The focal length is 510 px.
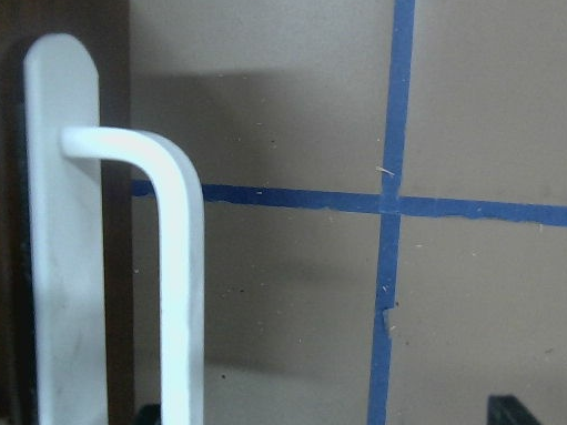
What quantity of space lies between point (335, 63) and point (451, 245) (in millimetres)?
109

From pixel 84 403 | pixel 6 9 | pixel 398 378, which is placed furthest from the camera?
pixel 398 378

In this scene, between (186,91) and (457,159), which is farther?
(186,91)

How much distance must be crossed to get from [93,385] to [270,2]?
198 mm

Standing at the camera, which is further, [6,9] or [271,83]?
[271,83]

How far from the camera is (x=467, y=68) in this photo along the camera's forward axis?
0.245 metres

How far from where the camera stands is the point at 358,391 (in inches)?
10.87

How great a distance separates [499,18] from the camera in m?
0.239

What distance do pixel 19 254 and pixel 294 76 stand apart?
17.0 centimetres

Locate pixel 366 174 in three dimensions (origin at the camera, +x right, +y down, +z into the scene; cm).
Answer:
(4.3, -1.9, 26.2)

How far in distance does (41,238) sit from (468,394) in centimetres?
22.2

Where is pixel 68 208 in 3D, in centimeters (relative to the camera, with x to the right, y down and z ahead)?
(-5.9, -0.1, 14.2)

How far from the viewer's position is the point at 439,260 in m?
0.258

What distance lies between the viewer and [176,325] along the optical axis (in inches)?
5.07

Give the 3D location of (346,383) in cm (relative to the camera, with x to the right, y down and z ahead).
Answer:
(3.4, 9.3, 27.7)

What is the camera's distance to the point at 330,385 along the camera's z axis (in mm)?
279

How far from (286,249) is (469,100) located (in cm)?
11.9

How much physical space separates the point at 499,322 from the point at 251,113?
16.6 cm

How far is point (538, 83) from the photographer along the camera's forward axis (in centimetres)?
23.9

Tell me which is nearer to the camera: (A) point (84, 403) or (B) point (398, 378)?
(A) point (84, 403)

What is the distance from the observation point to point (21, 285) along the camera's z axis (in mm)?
135

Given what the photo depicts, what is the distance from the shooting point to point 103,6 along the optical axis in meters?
0.169

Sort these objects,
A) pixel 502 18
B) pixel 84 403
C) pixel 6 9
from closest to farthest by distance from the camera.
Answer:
pixel 6 9 → pixel 84 403 → pixel 502 18
